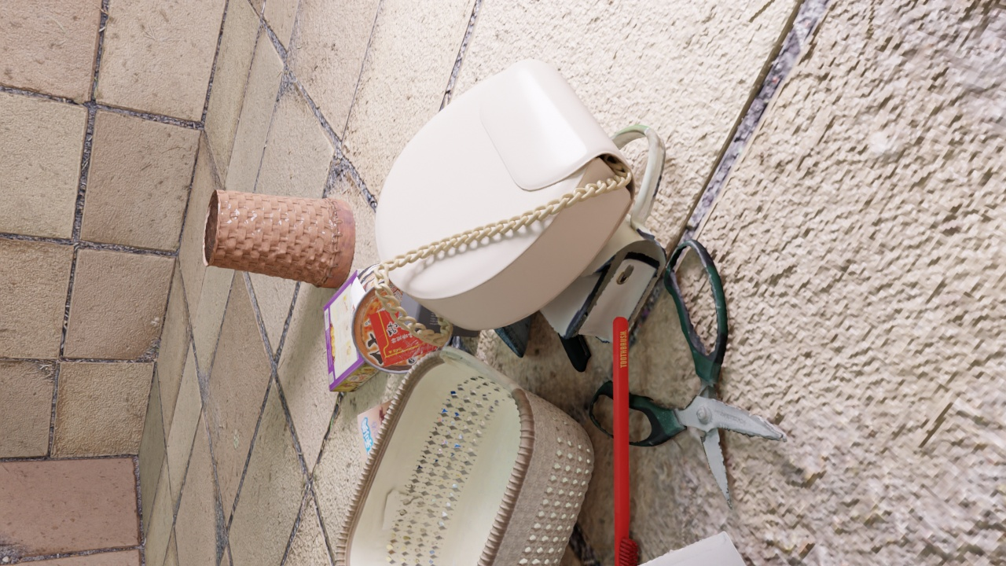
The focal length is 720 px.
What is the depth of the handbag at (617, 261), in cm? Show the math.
Edges: (655, 132), (567, 339)
Real span parallel to the image plane ≈ 19.2 cm
Span in the image = √((655 − 567)² + (339 − 132)²) = 225 px
Depth = focal length × real span / span in the image = 720 × 19.2 / 225 = 61.4 cm
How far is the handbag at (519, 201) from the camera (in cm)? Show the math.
Edges: (378, 297), (599, 125)
Real span parallel to the image plane ≈ 23.0 cm
Span in the image = √((599 − 378)² + (297 − 125)²) = 280 px
Depth = focal length × real span / span in the image = 720 × 23.0 / 280 = 59.1 cm
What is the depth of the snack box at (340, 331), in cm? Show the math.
Edges: (345, 281), (354, 389)
Real span parallel to the image plane ≈ 16.2 cm
Span in the image = √((354 − 345)² + (389 − 281)²) = 108 px
Depth = focal length × real span / span in the image = 720 × 16.2 / 108 = 108.0 cm
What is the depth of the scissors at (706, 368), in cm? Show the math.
Edges: (703, 245), (598, 430)
Real span parallel to the image plane ≈ 16.2 cm
Span in the image = √((703 − 598)² + (430 − 245)²) = 213 px
Depth = focal length × real span / span in the image = 720 × 16.2 / 213 = 54.8 cm
